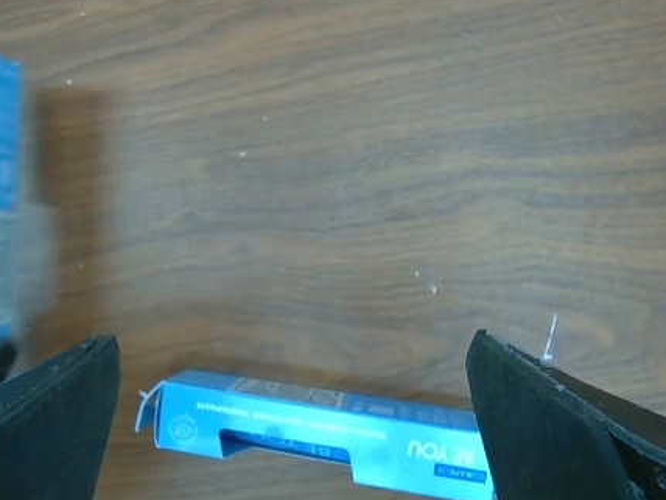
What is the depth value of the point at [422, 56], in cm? 31.2 cm
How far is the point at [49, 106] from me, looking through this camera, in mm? 330 mm
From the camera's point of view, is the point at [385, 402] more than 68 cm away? nope
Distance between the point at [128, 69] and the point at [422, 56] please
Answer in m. 0.155 m
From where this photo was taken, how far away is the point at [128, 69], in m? 0.326 m
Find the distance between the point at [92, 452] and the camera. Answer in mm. 127 mm
